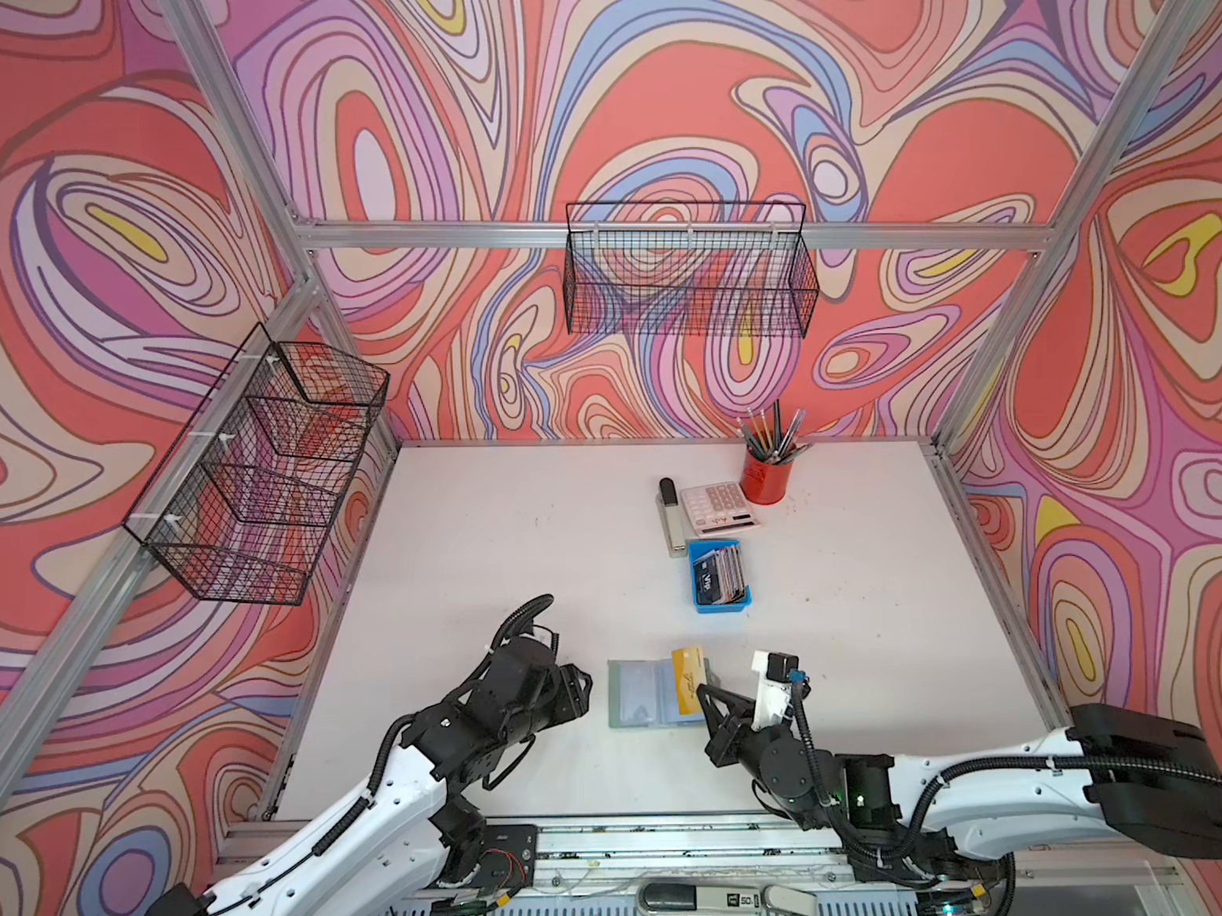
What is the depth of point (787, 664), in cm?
67.1
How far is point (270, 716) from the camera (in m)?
0.849
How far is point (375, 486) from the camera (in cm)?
121.9
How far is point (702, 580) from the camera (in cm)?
99.8
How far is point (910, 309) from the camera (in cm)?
106.4
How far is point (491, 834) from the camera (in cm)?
75.6
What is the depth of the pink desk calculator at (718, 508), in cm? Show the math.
Edge pixels: (687, 513), (749, 504)
Physical size ≈ 12.0 cm
Size in the image = √((749 - 687)² + (513 - 504)²) = 63 px
Focal length ≈ 580 px
Distance = focal length · physical size / size in the image = 580 · 12.0 / 63 = 110.5 cm
